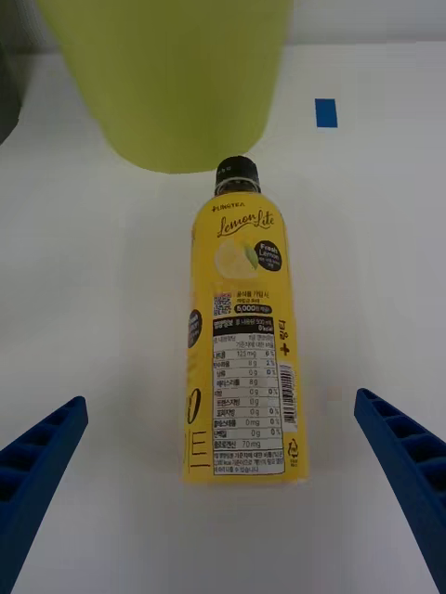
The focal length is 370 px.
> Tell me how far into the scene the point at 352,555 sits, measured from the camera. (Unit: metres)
Around 0.195 metres.
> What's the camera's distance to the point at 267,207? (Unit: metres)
Its depth is about 0.220 metres.
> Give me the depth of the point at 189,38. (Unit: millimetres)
209 millimetres, roughly.
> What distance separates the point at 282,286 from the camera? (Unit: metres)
I'd say 0.200 metres.
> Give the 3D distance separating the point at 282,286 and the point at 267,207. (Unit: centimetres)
Estimated: 5.3 centimetres.
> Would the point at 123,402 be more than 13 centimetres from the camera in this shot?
Yep.
